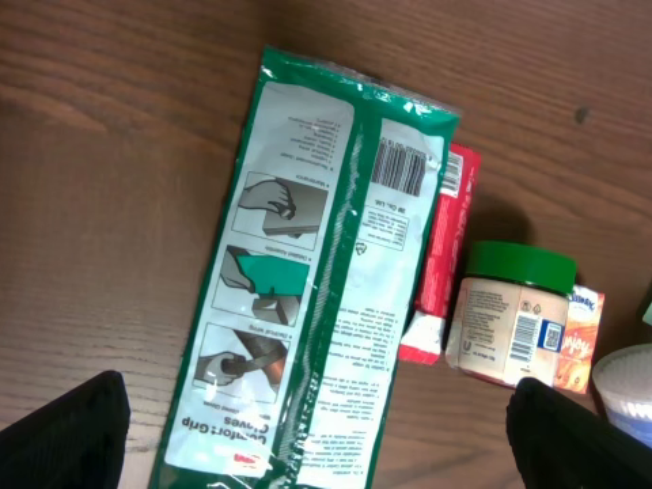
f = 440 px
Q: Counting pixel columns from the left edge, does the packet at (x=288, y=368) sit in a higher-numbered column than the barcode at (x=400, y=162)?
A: No.
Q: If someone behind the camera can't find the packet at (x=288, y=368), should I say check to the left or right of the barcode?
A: Left.
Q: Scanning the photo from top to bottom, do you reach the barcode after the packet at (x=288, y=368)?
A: No.
